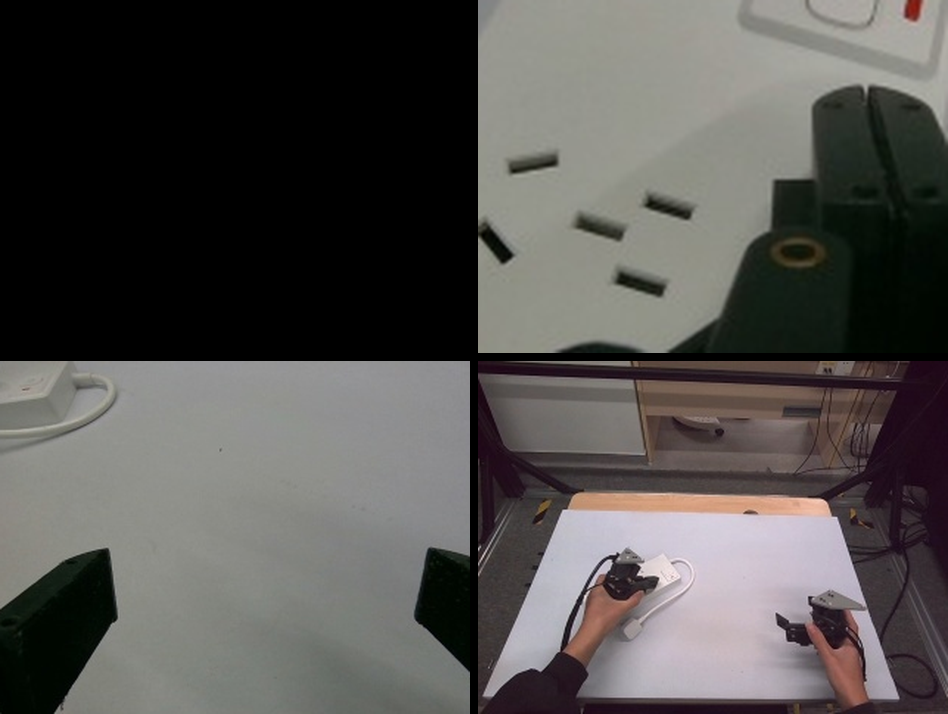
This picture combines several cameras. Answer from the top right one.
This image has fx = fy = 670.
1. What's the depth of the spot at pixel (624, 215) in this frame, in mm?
110 mm
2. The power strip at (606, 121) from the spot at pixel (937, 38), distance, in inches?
2.5 in
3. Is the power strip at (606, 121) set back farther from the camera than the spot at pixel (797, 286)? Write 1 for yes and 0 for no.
1
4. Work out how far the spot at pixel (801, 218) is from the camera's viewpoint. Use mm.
86 mm
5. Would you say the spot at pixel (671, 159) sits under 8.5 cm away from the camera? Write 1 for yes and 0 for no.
0
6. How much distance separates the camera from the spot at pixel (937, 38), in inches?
4.8 in
